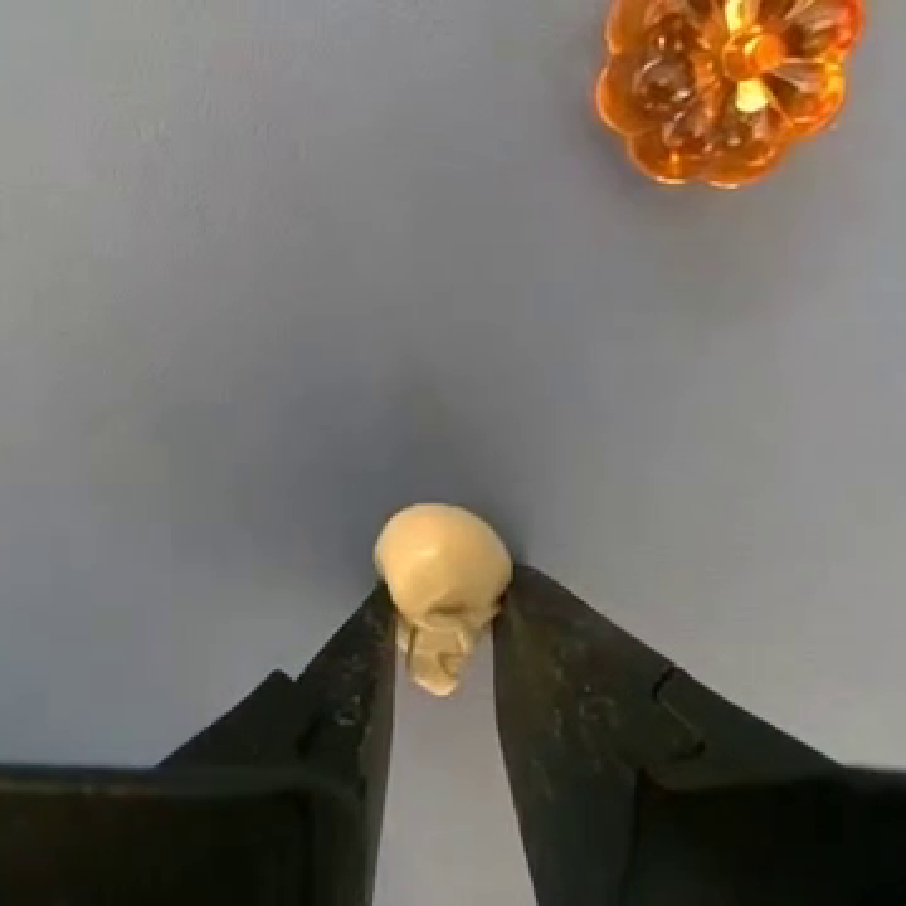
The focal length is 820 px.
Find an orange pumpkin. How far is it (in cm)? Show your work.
Position in the image: (726, 74)
Edges: (595, 94), (844, 94)
Apparent span = 844 - 595 = 249 px
Actual span: about 2.4 cm
Distance from the camera = focal length * actual span / apparent span = 820 * 2.4 / 249 = 7.9 cm
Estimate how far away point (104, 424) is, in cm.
10.4
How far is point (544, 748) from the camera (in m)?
0.077
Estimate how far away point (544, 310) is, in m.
0.096
